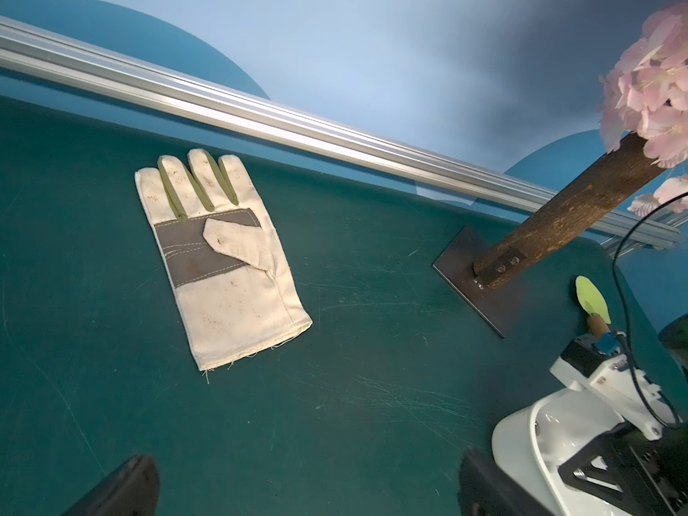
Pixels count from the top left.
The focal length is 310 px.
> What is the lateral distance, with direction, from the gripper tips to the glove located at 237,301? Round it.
It comes to 0.07m left.
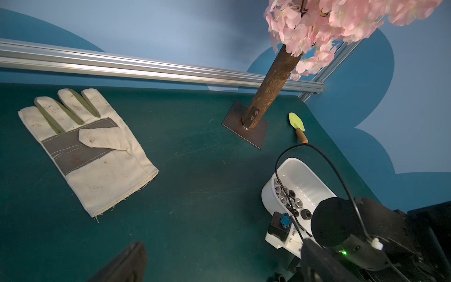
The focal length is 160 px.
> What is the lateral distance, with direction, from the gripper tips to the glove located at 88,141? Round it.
It comes to 0.25m left.
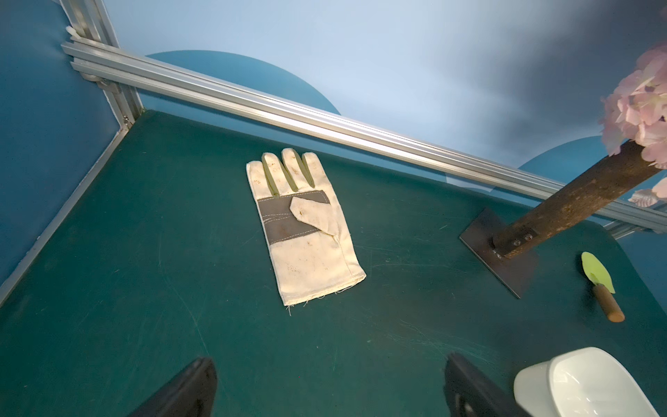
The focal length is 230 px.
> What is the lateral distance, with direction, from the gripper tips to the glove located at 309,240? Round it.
It comes to 0.03m left.
